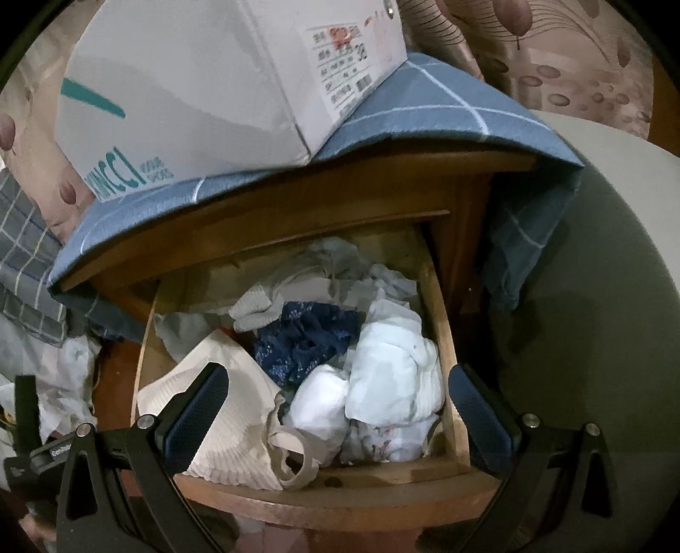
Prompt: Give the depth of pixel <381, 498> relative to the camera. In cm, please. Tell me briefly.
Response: About 12.8 centimetres from the camera.

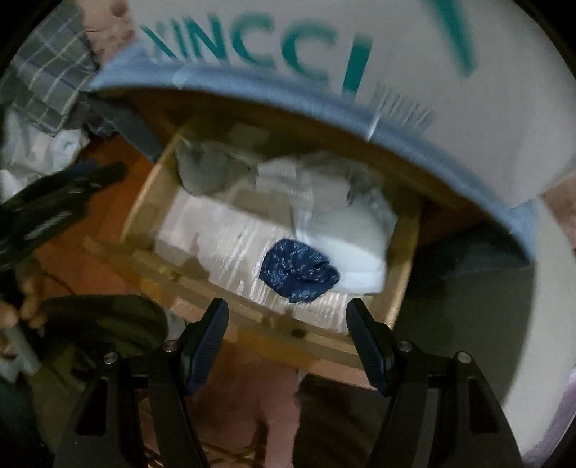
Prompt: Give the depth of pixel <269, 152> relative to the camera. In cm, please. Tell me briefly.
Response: About 33.4 centimetres from the camera.

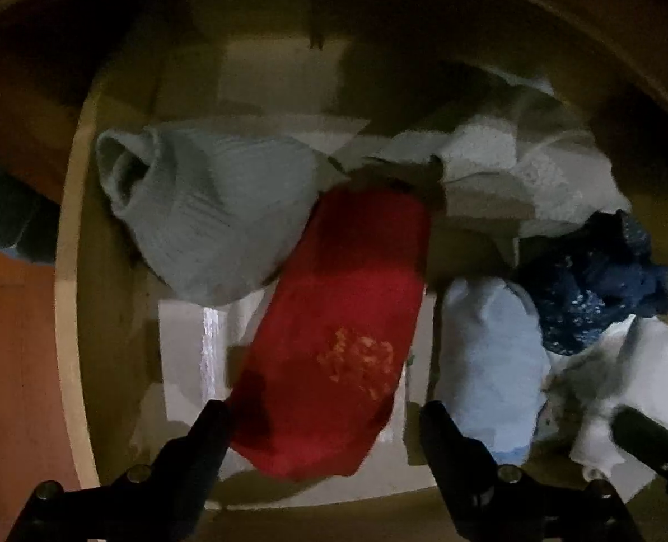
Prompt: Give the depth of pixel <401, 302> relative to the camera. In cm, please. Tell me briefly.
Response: About 14.0 centimetres from the camera.

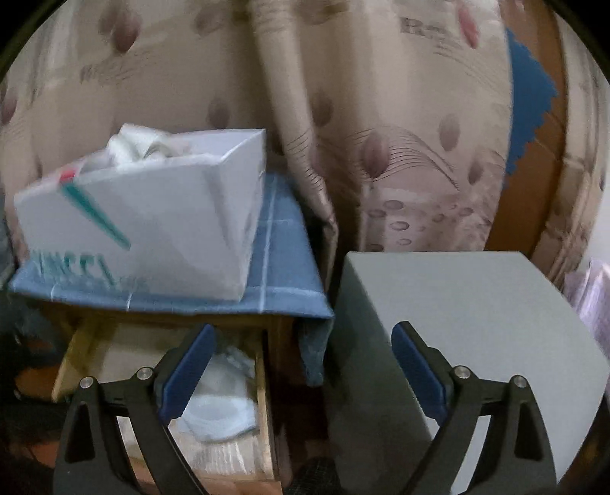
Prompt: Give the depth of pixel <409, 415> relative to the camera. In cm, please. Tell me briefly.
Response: About 14.9 centimetres from the camera.

